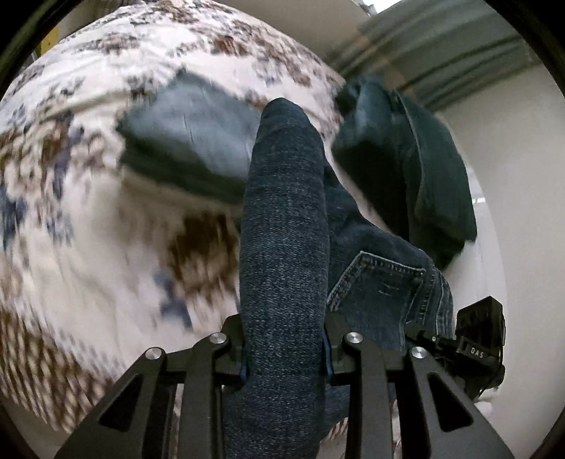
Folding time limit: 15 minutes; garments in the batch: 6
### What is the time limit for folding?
15 minutes

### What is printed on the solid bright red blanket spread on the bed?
The blanket isn't red; it's cream with brown flowers

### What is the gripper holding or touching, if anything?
A dark blue denim garment

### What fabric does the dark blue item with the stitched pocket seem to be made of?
Denim

### Which of the spot at pixel <168, 344> and the spot at pixel <338, 130> is at the greater distance from the camera? Reply in plain English.
The spot at pixel <338, 130> is further.

